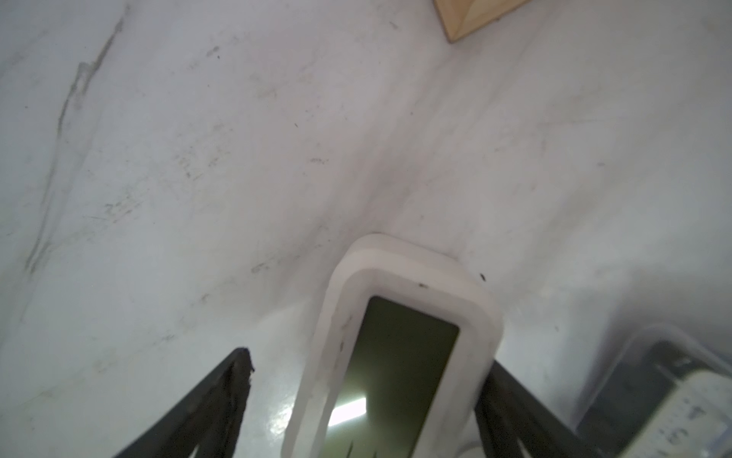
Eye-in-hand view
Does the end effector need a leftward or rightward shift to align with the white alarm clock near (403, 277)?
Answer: Right!
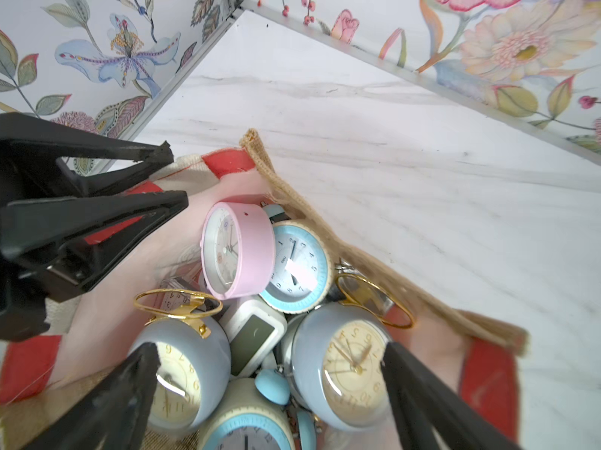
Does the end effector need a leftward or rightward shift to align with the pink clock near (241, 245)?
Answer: Left!
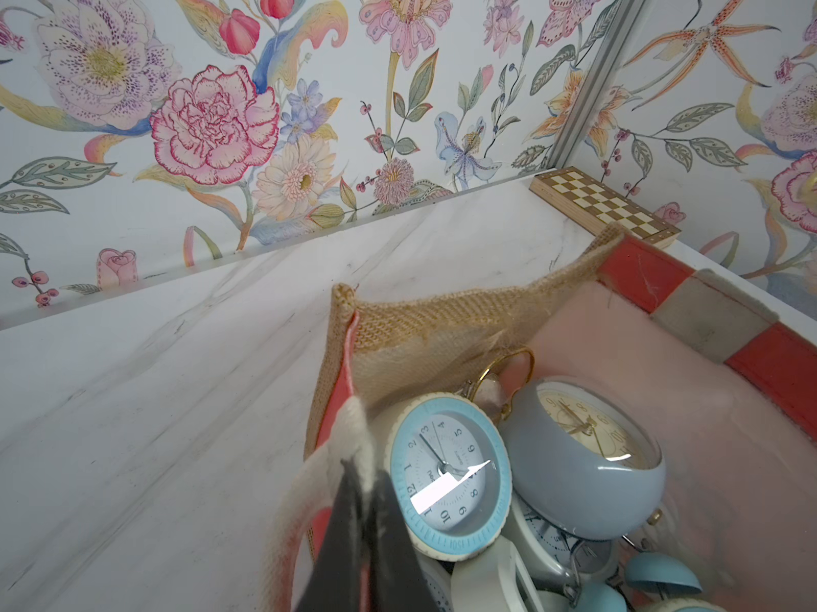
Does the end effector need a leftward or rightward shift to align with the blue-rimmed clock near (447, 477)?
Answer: Right!
